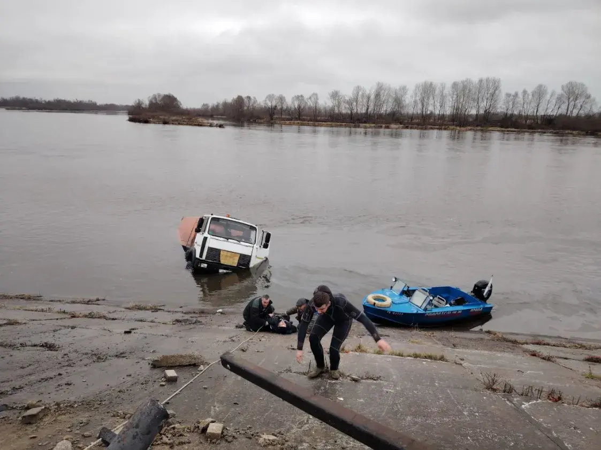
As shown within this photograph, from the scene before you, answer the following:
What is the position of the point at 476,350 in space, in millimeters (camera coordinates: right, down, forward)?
(4479, 3206, 9930)

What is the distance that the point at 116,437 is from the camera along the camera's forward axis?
133 inches

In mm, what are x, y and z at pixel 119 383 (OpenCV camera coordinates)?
(-2851, 2501, 6152)

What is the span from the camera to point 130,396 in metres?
5.71

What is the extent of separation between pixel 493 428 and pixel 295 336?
516 centimetres

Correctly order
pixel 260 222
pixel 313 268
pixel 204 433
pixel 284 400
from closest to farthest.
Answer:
pixel 284 400 → pixel 204 433 → pixel 313 268 → pixel 260 222

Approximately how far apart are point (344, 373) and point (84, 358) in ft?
15.7

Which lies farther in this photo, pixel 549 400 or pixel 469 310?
pixel 469 310

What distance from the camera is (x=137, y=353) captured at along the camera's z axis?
25.0 feet

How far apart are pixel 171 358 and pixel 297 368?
2262mm

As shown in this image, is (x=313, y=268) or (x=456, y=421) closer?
(x=456, y=421)

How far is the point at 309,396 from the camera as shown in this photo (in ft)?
11.6

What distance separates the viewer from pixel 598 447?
515 cm

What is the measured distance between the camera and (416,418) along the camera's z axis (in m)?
5.51

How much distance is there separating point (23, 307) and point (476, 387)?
12214 millimetres

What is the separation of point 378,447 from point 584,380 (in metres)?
7.16

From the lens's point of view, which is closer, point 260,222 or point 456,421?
point 456,421

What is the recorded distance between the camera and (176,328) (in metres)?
9.98

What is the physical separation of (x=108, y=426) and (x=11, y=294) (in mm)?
11339

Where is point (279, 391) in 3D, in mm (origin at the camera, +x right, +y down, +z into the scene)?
(-203, 1582, 3705)

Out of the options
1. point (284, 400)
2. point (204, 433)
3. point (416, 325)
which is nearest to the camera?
point (284, 400)

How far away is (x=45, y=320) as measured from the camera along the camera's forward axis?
991 cm

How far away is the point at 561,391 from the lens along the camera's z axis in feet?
23.4
